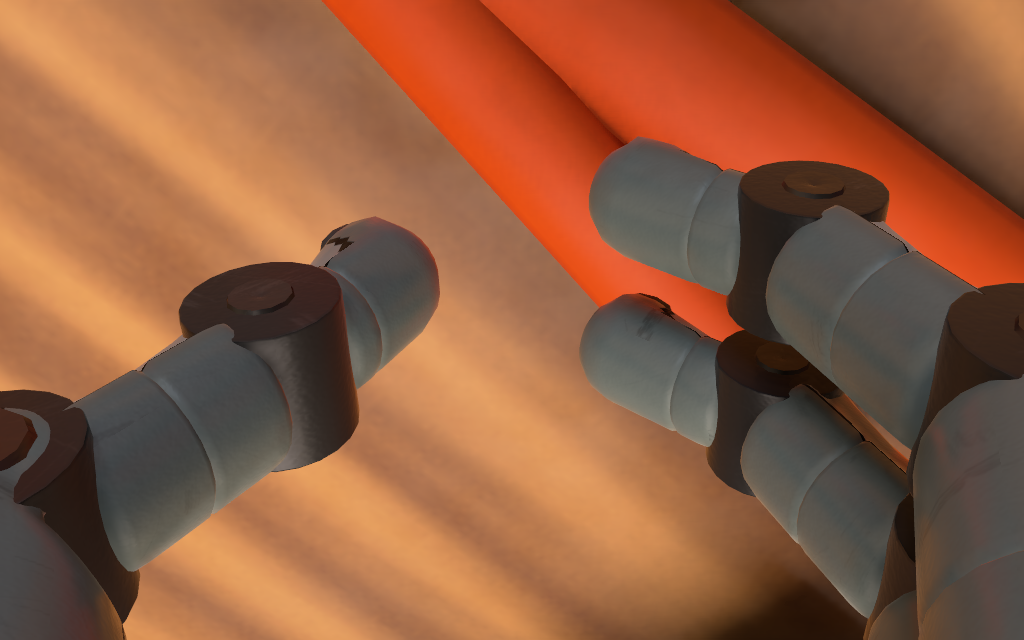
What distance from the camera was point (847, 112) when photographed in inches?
6.70

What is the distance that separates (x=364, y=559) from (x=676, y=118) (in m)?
0.167

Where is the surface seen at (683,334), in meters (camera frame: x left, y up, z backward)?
(-0.022, -0.002, -0.120)

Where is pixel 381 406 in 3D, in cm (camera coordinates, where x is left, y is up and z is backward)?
(3.4, -2.3, -24.0)

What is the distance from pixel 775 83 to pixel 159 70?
126mm

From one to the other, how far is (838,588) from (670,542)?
0.170 meters

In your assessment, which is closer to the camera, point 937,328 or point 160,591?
point 937,328

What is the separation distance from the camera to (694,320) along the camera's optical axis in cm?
18.0

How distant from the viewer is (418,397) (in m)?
0.238

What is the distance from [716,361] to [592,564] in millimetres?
168

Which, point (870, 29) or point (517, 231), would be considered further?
point (517, 231)

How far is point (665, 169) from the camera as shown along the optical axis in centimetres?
11.1

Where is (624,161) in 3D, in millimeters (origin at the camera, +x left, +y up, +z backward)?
(-14, 20, -114)

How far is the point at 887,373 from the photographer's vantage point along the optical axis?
82 mm

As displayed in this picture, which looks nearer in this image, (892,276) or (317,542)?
(892,276)

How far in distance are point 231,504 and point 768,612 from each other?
0.163 m

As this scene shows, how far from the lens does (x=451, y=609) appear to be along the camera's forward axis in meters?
0.280

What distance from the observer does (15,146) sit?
0.668ft

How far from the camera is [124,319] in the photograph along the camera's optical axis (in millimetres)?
227

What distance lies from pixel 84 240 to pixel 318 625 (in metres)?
0.139

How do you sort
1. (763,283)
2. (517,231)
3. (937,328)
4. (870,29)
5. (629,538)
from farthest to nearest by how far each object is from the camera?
(629,538) → (517,231) → (870,29) → (763,283) → (937,328)

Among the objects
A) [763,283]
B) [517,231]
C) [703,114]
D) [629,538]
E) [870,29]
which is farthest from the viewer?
[629,538]

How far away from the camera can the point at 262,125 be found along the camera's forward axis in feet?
0.656
